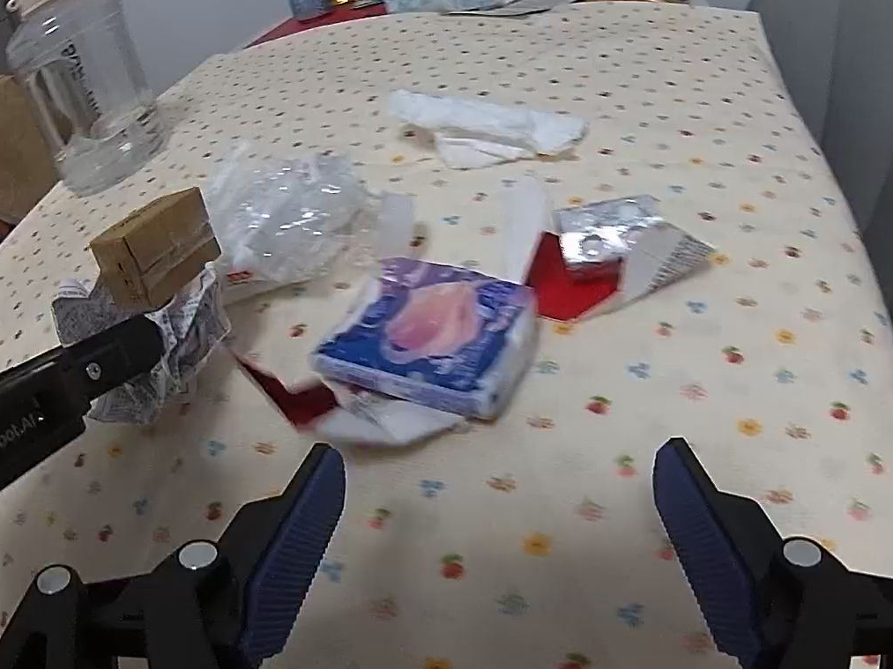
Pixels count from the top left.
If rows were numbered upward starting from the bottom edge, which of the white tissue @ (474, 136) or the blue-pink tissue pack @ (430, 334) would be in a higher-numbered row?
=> the white tissue
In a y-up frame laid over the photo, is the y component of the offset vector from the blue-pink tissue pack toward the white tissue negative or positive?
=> positive
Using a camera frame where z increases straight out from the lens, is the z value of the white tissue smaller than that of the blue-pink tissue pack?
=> no
